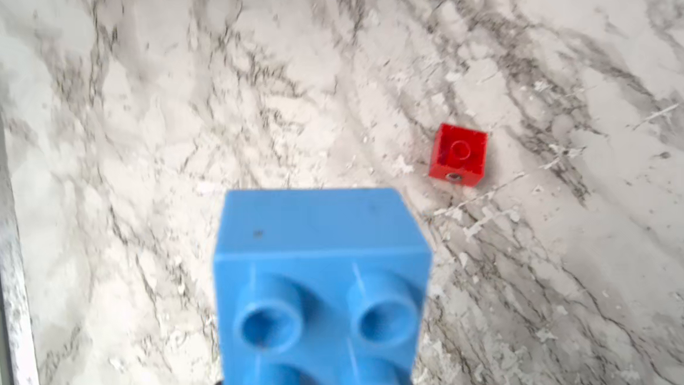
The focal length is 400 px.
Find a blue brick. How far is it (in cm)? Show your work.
Position in the image: (321, 257)
Edge pixels: (222, 362), (413, 362)
Apparent size = 413 − 222 = 191 px
Physical size ≈ 3.0 cm
Distance = focal length × physical size ÷ apparent size = 400 × 3.0 ÷ 191 = 6.3 cm
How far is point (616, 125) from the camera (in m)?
0.29
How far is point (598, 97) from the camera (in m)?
0.30
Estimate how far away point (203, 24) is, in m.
0.34
